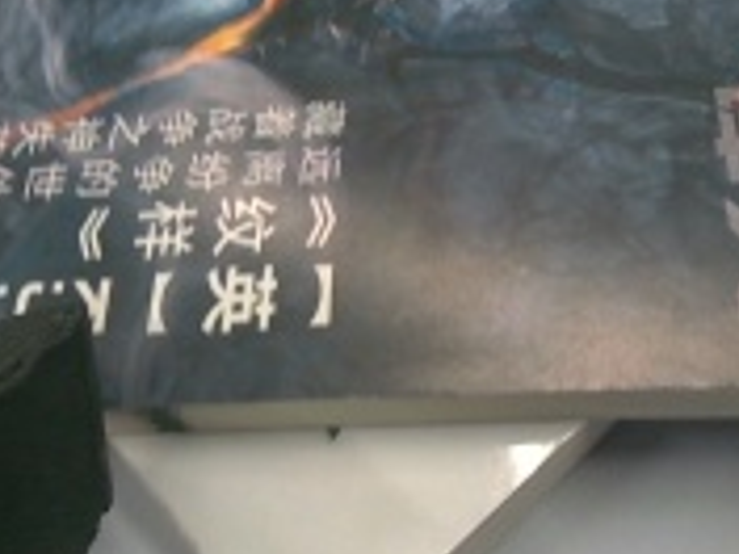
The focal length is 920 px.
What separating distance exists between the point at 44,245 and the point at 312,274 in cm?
3.1

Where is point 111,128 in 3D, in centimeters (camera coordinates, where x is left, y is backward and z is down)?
(3.0, -11.0, -1.7)

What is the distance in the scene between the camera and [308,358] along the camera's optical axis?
92 millimetres

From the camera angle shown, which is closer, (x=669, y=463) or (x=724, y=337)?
(x=724, y=337)

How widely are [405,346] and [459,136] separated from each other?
0.03 m

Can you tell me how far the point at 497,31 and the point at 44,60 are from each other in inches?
2.21

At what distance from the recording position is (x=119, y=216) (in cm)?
10.4

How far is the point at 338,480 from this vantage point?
93 mm

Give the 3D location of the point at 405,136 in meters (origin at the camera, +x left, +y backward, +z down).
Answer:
(-0.004, -0.103, -0.016)

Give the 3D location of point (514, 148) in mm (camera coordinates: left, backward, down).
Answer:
(-16, -100, -14)

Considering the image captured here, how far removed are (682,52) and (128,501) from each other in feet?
0.28

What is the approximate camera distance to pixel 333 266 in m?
0.10

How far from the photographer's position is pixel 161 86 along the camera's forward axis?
112 millimetres

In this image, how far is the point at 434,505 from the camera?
9.0cm

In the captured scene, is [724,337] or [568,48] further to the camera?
[568,48]

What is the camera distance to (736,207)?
3.60 inches

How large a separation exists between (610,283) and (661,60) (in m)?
0.03

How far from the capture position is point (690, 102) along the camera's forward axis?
9.9 cm

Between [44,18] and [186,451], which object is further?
[44,18]

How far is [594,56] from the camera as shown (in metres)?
0.10

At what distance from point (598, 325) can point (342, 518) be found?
0.104ft
